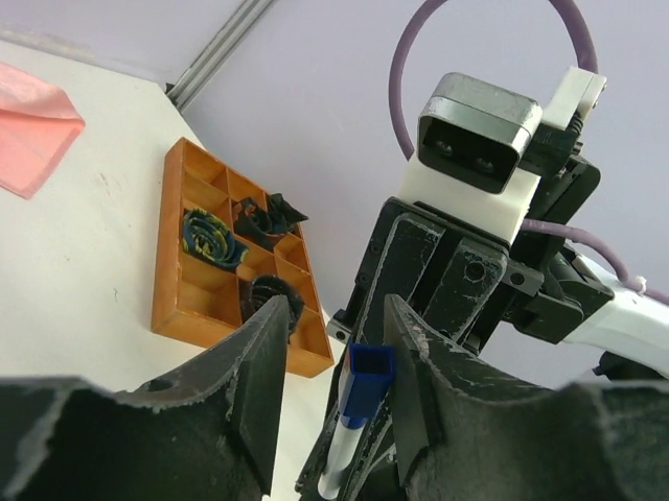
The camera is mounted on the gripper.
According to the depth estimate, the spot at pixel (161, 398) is 6.3 cm from the camera.
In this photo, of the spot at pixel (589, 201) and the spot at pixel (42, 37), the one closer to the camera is the spot at pixel (42, 37).
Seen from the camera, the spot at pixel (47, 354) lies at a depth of 35.0 cm.
